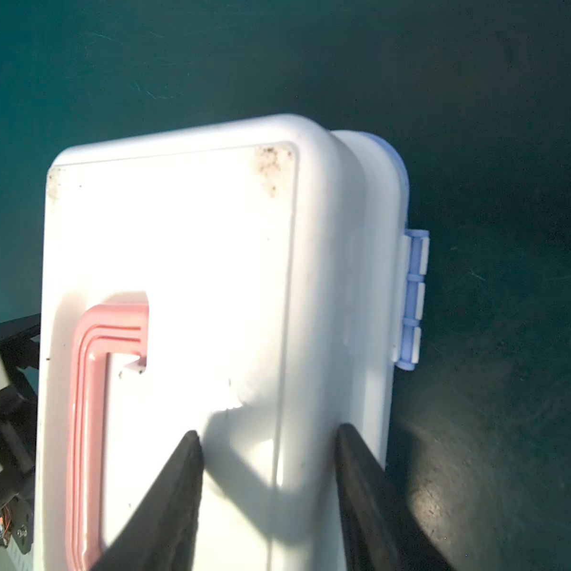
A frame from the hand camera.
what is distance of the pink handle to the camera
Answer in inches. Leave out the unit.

4.6

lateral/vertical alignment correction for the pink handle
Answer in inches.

left by 2.1; up by 0.7

